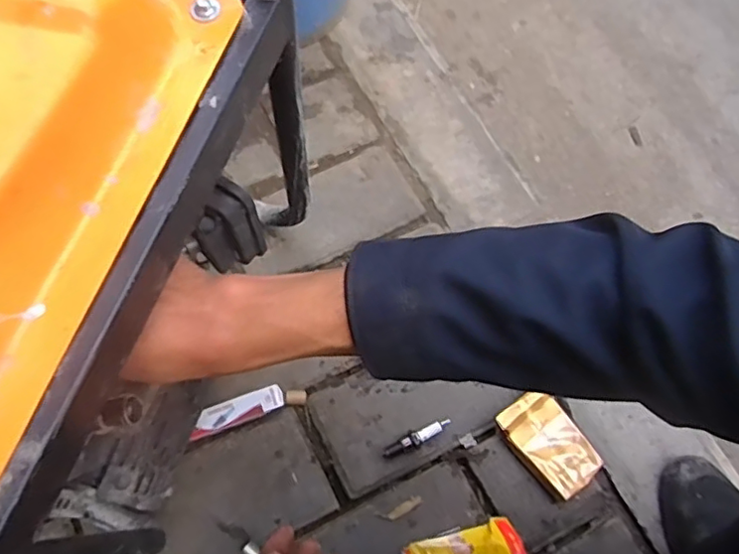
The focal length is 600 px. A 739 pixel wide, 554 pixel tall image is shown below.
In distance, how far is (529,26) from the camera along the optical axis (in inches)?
44.28

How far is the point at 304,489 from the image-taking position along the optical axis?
62.8cm

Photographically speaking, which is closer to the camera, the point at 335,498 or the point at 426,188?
the point at 335,498

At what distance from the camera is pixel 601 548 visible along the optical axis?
62.7cm

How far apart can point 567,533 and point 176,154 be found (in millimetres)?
548

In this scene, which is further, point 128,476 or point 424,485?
point 424,485

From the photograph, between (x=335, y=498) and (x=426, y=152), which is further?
(x=426, y=152)

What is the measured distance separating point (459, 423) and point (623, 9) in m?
0.92

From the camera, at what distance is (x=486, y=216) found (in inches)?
29.63

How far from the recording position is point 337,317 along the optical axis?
33.5cm

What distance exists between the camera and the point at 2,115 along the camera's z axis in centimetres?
26.9

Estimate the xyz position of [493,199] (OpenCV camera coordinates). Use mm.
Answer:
(156, -98, 763)

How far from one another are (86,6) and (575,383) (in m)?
0.31

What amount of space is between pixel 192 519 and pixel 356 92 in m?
0.56

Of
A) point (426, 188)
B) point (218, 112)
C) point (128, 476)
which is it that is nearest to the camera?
point (218, 112)

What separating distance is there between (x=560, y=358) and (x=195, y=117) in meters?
0.23

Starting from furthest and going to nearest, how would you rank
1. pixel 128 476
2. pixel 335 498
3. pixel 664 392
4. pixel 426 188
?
pixel 426 188
pixel 335 498
pixel 128 476
pixel 664 392

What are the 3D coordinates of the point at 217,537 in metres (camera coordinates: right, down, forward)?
(-0.153, 0.261, 0.602)

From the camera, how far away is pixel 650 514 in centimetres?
63.9

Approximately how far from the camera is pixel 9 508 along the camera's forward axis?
0.26 meters

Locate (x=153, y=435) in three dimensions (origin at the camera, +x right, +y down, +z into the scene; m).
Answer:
(-0.185, 0.136, 0.515)

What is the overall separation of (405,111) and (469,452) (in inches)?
17.51

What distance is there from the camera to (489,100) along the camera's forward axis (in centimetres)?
104.8
